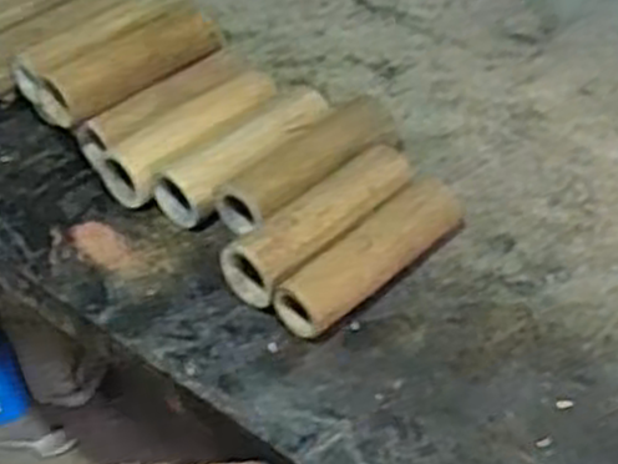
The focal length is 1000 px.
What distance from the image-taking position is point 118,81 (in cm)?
92.7

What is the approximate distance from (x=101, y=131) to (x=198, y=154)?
3.77 inches

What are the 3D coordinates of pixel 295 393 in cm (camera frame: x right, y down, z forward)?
(-1.0, 11.9, 72.4)

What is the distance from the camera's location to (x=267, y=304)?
78.2cm

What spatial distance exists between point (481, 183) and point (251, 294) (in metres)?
0.25

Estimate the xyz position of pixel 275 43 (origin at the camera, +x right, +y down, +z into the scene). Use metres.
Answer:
(-0.037, -0.206, 1.120)

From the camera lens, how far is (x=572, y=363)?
735 mm

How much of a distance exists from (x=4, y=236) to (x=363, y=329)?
13.52 inches

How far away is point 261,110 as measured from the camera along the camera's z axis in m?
0.94

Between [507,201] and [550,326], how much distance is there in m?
0.15

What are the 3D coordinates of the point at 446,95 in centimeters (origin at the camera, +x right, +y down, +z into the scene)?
(13.8, -13.5, 101.8)

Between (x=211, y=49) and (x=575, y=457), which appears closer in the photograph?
(x=575, y=457)

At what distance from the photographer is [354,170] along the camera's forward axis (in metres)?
0.85

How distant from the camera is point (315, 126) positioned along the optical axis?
89.1 cm

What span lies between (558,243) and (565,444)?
215 mm

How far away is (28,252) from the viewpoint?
34.18 inches

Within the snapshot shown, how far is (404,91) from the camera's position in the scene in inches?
40.36

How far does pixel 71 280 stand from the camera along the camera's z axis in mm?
831

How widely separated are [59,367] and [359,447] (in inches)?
36.27
